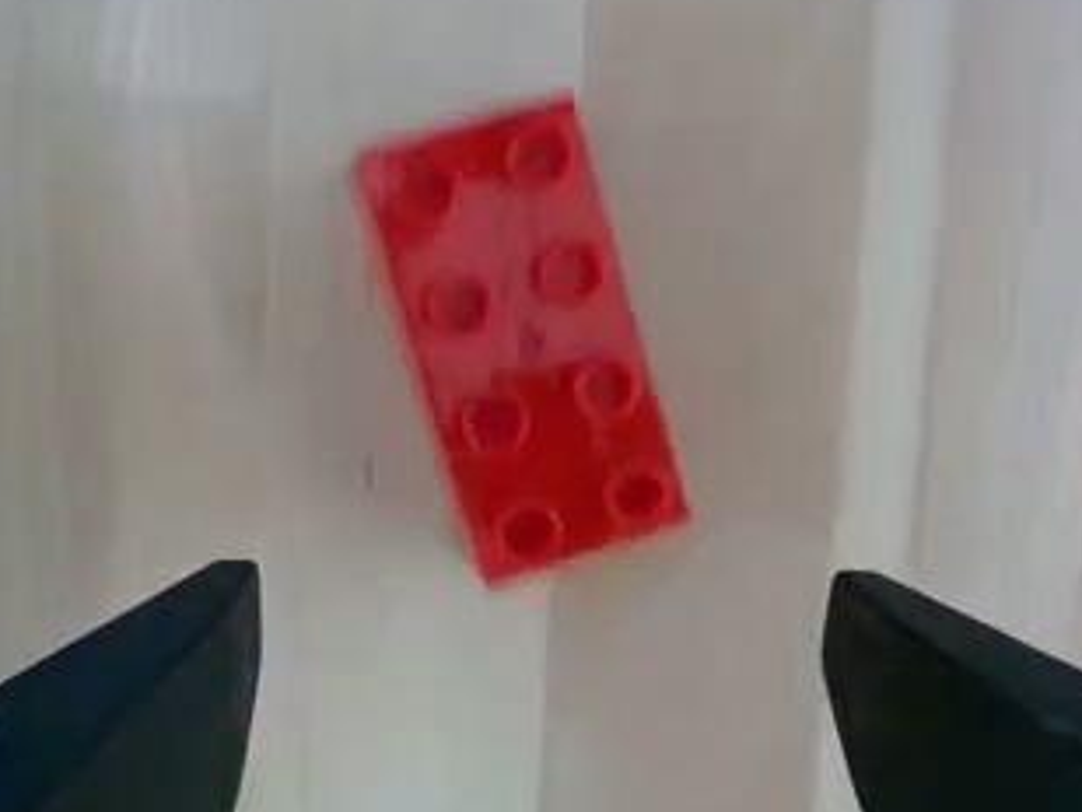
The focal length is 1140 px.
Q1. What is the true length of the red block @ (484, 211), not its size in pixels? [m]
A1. 0.06

